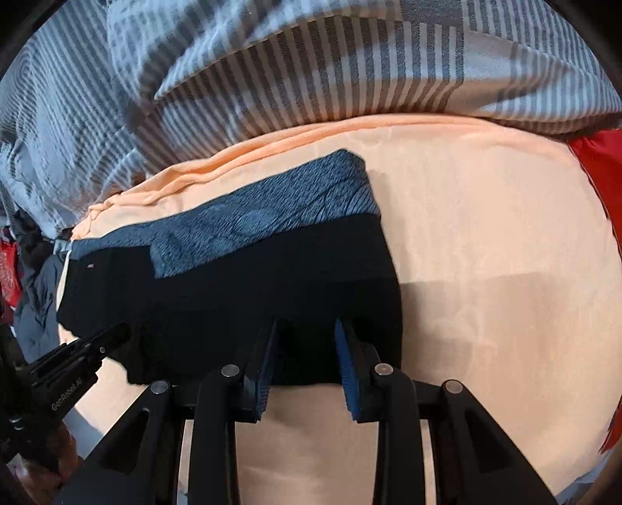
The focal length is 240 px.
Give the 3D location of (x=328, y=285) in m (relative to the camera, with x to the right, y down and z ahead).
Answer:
(0.014, 0.014, 0.153)

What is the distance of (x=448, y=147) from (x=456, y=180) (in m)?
0.038

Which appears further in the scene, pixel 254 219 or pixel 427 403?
pixel 254 219

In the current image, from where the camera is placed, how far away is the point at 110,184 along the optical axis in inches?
11.32

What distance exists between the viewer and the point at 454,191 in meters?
0.169

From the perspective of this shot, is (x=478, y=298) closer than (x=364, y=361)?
No

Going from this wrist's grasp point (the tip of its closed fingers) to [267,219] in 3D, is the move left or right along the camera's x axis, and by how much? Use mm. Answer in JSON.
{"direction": "left", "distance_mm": 30}

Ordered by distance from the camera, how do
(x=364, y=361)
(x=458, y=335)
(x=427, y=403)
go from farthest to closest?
1. (x=458, y=335)
2. (x=364, y=361)
3. (x=427, y=403)

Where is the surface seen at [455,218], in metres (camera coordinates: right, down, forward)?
(0.121, -0.037, 0.164)

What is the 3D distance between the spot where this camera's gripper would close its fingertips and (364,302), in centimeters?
4.0

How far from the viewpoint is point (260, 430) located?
6.39 inches

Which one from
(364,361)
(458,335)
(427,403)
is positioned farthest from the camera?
(458,335)

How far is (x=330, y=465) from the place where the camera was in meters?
0.139

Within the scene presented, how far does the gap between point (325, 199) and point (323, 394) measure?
139 mm

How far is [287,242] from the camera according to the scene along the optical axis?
16.5 centimetres

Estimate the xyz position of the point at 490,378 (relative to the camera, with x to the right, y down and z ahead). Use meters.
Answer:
(0.135, 0.085, 0.121)

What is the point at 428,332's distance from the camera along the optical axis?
0.487 ft

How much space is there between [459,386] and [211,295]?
18.0cm

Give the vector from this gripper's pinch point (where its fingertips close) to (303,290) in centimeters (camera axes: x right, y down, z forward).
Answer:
(-0.4, -1.9, 2.8)

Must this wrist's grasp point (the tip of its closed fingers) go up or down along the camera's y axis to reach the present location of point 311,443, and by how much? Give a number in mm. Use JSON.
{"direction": "down", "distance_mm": 105}

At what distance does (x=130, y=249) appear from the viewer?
0.264 metres

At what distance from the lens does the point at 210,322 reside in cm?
18.1

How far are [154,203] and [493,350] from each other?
1.445 ft

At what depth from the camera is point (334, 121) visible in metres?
0.224

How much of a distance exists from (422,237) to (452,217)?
0.108ft

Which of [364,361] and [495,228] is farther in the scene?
[495,228]

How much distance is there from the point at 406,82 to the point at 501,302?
19.8 centimetres
